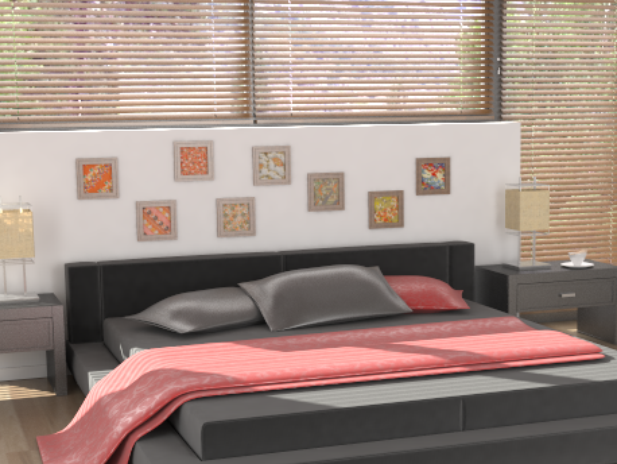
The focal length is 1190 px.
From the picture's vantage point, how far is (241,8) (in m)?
6.35

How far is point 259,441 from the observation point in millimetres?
3876

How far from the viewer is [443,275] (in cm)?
636

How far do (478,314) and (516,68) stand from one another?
6.05 feet

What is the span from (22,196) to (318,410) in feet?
8.11

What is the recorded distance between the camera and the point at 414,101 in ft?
22.0

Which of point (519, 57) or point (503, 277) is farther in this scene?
point (519, 57)

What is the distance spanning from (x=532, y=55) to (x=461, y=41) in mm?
455

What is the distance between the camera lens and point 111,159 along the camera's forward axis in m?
5.93

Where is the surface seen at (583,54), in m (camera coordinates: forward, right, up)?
(7.03, 1.62, 1.04)

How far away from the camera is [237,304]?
5484 millimetres

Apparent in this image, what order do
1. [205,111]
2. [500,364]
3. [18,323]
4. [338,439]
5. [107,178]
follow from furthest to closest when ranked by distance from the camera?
[205,111] → [107,178] → [18,323] → [500,364] → [338,439]

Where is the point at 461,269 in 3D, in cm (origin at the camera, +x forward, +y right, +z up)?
(639, 82, -20)

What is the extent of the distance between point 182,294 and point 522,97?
8.35ft

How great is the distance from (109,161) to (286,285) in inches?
44.5

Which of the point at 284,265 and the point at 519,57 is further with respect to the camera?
the point at 519,57

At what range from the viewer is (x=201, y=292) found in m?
5.55

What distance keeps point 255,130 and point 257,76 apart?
404 millimetres

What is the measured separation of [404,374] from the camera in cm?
436

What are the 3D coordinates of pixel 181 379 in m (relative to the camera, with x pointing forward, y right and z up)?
(4.24, -0.45, -0.52)

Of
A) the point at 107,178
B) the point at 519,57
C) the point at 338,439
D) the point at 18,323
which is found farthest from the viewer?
the point at 519,57

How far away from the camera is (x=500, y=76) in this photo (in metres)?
6.89

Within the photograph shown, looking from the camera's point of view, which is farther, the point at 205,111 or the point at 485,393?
the point at 205,111
